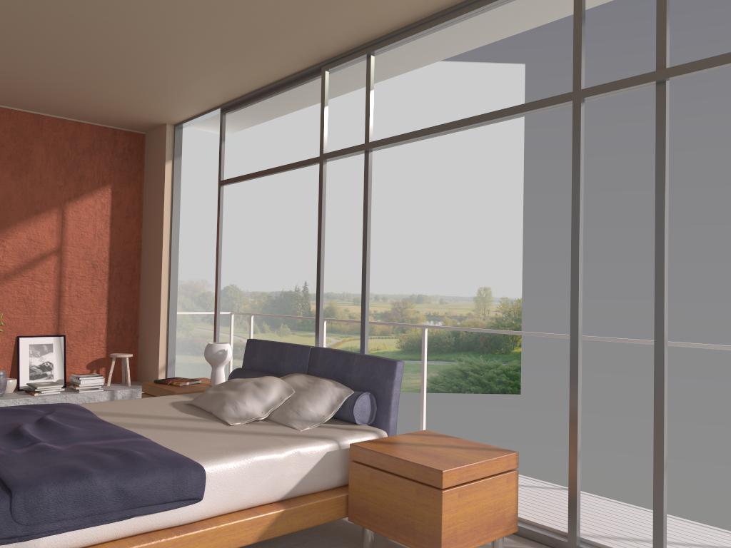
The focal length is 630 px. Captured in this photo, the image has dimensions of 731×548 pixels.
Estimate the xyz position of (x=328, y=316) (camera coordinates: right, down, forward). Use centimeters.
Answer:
(-141, 160, 2384)

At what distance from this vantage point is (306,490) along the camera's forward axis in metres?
3.15

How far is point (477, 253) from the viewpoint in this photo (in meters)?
24.1

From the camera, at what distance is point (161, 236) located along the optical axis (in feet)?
22.8

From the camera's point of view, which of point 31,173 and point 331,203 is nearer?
point 31,173

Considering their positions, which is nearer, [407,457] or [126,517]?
[126,517]

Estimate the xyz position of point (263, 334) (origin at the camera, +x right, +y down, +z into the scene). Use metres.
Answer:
(-3.84, 2.26, 23.74)

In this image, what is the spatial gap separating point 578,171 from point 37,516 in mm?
2895

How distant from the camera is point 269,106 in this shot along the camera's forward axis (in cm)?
626

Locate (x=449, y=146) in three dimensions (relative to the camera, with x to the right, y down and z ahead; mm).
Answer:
(3208, -4874, 24213)

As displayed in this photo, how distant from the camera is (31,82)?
5672 millimetres

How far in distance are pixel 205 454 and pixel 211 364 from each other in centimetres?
219

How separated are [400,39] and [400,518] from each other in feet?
10.2

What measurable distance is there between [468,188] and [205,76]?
64.2 feet

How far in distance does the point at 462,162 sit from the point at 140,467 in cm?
2266

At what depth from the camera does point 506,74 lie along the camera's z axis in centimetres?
2439

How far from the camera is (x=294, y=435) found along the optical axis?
333 centimetres

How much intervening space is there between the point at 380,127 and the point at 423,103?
74.7 inches

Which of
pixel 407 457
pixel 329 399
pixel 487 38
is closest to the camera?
pixel 407 457

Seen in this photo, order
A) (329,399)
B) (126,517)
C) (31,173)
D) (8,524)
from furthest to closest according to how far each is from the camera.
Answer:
1. (31,173)
2. (329,399)
3. (126,517)
4. (8,524)

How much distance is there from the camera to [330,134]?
79.0ft

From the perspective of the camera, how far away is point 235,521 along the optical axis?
9.21 feet

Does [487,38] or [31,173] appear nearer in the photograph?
[487,38]
